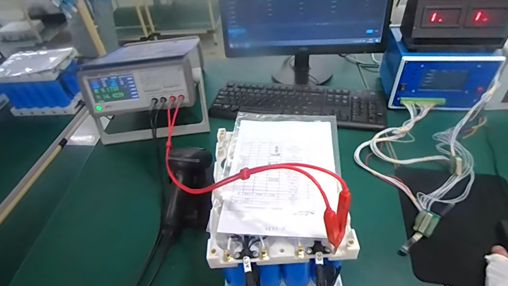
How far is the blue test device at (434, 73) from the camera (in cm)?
75.1
